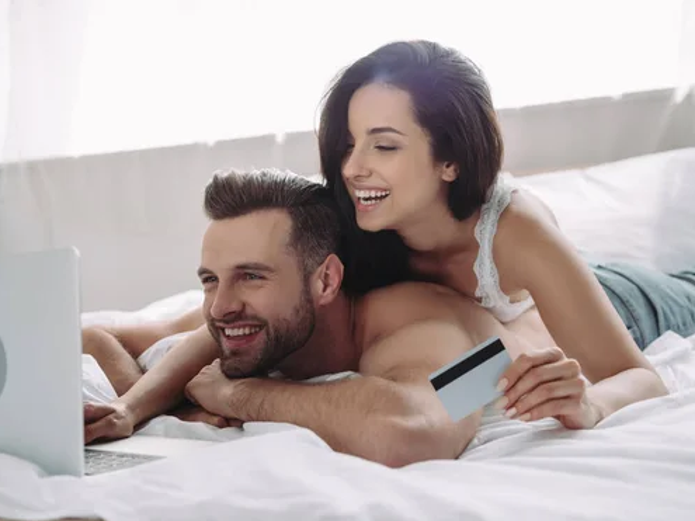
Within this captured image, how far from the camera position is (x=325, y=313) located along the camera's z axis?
1412 millimetres

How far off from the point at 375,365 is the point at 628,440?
1.27 feet

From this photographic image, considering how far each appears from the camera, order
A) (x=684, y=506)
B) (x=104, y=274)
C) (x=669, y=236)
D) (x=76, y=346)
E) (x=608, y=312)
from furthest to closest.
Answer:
(x=104, y=274) > (x=669, y=236) > (x=608, y=312) > (x=76, y=346) > (x=684, y=506)

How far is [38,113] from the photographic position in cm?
311

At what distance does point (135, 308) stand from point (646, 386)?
2.19 m

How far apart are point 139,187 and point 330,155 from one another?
164cm

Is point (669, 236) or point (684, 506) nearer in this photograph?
point (684, 506)

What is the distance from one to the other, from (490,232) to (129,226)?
6.20 feet

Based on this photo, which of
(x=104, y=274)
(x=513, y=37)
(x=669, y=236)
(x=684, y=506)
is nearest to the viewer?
(x=684, y=506)

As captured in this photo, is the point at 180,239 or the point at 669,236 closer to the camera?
the point at 669,236

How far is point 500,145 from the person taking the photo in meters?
1.54

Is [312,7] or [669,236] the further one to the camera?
[312,7]

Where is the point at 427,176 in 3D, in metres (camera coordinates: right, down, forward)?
(0.13, -0.14, 1.46)

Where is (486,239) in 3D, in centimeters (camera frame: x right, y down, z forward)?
(23, -4, 146)

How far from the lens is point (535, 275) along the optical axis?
1.40m

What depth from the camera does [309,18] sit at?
2788 mm

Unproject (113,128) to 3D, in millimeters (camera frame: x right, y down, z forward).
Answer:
(-839, -472, 3063)

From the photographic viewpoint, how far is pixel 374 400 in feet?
3.44

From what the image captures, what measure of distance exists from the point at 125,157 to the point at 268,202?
1.82 m

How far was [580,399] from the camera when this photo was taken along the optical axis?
1027mm

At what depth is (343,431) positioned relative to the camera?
1.05 metres

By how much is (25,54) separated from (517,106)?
1.77 m

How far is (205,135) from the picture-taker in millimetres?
2929
